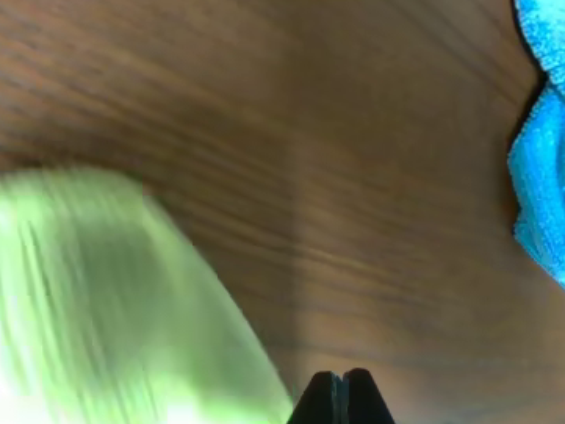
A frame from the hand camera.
Depth reading at the point at (473, 194), in centimeters?

Approx. 24.4 cm.

The point at (534, 346) — depth, in centimeters?

Approx. 27.5 cm.

depth from camera for the point at (429, 197)
(in centimeters)

Approx. 23.2 cm.

Tell me how much more distant the point at (523, 155) is than the point at (266, 268). (in centimeters)

Approx. 4.4 cm.

How far does the point at (64, 188) lie from the point of view of this shot, in centimeters?

Approx. 16.0 cm.

Say the depth of the point at (501, 160). (in centimeters)

Approx. 25.2 cm.

Tell me how far it is between the point at (501, 160) and the point at (266, 268). (in centimeters)

Approx. 13.9 cm.

From the point at (429, 197), how far is the point at (523, 155), in centimeters?

Approx. 5.7 cm.

